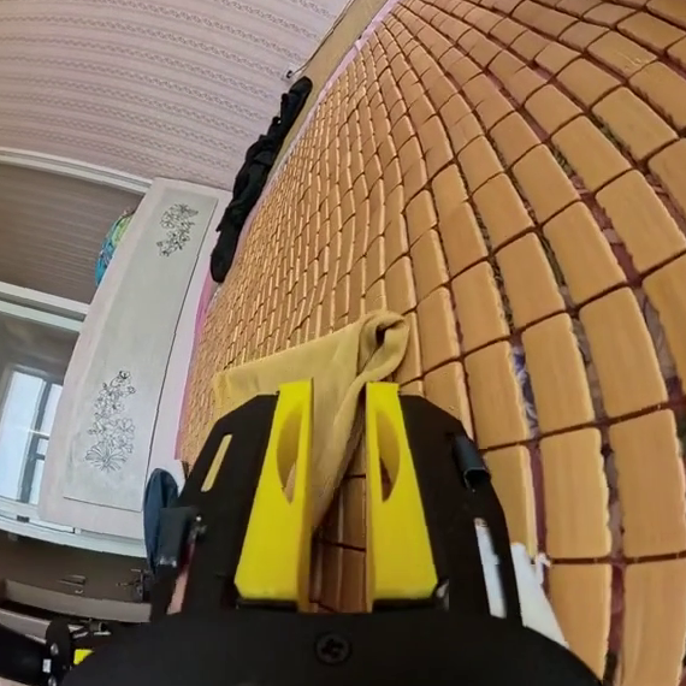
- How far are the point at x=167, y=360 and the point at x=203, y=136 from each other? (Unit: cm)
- Approximately 131.7 cm.
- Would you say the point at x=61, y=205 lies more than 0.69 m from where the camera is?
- yes
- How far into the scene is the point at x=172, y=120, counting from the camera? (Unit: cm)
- The depth is 158.3 cm.
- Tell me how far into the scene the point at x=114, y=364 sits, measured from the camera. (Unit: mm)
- 1255 mm.
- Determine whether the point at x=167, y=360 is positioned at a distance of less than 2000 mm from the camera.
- yes
